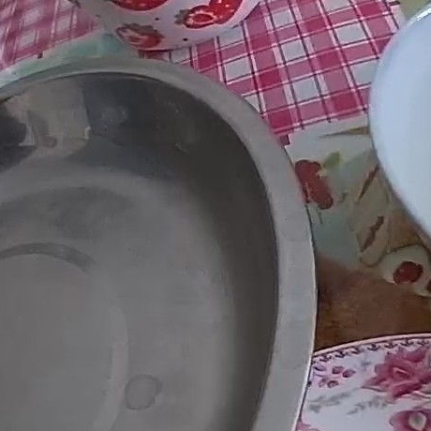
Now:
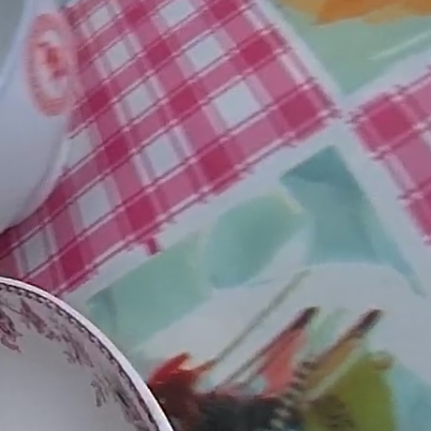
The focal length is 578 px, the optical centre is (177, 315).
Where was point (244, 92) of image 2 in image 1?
out of view
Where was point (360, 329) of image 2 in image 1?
out of view
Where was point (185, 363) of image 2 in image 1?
out of view
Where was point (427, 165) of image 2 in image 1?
out of view
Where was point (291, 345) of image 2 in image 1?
out of view
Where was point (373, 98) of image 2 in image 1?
out of view
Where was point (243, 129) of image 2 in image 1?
out of view
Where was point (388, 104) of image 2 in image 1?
out of view
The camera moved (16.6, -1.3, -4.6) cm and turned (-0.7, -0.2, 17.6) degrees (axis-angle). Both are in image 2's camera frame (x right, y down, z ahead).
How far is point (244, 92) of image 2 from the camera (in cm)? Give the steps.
In image 1: out of view, so can't triangulate
Estimated depth ≈ 15.4 cm
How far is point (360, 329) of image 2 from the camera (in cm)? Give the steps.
In image 1: out of view, so can't triangulate
Estimated depth ≈ 12.1 cm
